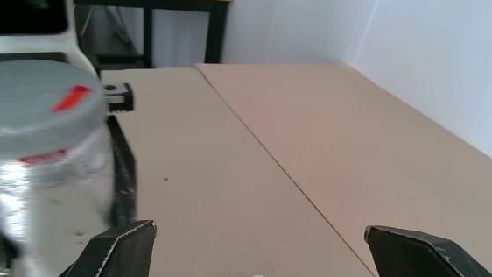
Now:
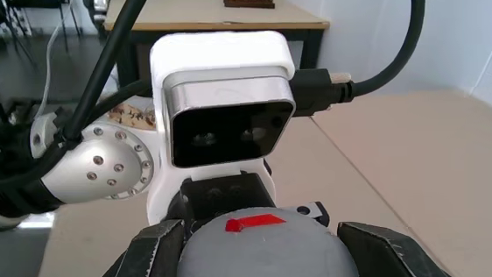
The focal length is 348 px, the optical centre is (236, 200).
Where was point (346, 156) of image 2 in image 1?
[236, 113]
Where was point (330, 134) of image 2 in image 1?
[223, 94]
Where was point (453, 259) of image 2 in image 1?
[319, 196]
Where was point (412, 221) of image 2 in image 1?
[288, 167]
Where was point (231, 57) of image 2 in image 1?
out of view
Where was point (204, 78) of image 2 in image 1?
out of view
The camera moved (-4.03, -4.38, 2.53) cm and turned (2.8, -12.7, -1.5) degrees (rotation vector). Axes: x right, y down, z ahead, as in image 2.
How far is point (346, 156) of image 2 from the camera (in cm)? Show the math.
Same point in image 1: (236, 113)
Lens distortion: small
Corrected for the turn = (236, 113) rotated by (-2.8, 12.7, 1.5) degrees = (316, 130)
Shift in x = 316 - 346 = -30 px
Pixels from centre = 316 - 236 = 80 px
Depth = (focal length * move right - pixels from centre * move ahead) / shift = (348 * (-4.03) - 80 * 2.53) / (-30) = (-1402.44 - 202.4) / (-30) = -1604.84 / (-30) = 53.5 cm
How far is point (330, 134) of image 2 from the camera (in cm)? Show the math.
Same point in image 1: (223, 94)
Lens distortion: small
Corrected for the turn = (223, 94) rotated by (-2.8, 12.7, 1.5) degrees = (303, 111)
Shift in x = 303 - 330 = -27 px
Pixels from centre = 303 - 236 = 67 px
Depth = (focal length * move right - pixels from centre * move ahead) / shift = (348 * (-4.03) - 67 * 2.53) / (-27) = (-1402.44 - 169.51) / (-27) = -1571.95 / (-27) = 58.2 cm
